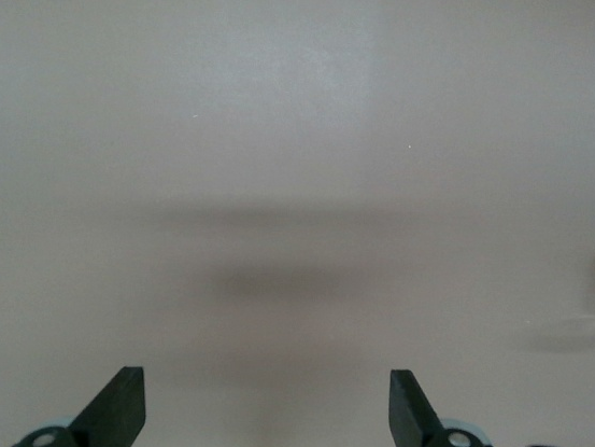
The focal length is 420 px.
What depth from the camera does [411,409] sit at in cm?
12.1

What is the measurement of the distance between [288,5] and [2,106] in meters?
0.376

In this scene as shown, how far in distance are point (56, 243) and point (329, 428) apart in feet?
1.542

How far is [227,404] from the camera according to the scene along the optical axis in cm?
61.1

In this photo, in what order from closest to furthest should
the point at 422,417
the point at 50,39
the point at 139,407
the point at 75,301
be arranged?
the point at 422,417 → the point at 139,407 → the point at 50,39 → the point at 75,301

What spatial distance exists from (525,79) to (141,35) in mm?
481

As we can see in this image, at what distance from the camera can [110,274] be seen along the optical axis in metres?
0.563

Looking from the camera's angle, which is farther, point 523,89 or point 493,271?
point 493,271

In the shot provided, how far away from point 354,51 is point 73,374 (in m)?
0.586

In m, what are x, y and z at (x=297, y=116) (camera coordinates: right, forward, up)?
(0.000, 0.526, 0.135)

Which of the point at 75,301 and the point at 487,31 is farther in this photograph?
the point at 75,301

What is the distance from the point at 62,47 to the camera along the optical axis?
1.640ft

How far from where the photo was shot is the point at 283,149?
1.754ft

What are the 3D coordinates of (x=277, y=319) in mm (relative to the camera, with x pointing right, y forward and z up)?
(-29, 585, -134)

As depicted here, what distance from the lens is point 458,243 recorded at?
570mm

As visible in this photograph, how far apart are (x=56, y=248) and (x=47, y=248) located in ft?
0.038

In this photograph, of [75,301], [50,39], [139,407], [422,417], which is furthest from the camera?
[75,301]

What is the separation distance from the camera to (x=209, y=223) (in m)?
0.552

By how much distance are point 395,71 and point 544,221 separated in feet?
0.948

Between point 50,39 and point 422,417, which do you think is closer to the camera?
point 422,417

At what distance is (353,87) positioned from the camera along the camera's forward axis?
1.708 feet

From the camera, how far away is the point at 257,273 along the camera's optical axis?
569 mm

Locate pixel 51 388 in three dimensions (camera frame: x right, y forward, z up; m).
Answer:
(-0.356, 0.597, -0.238)
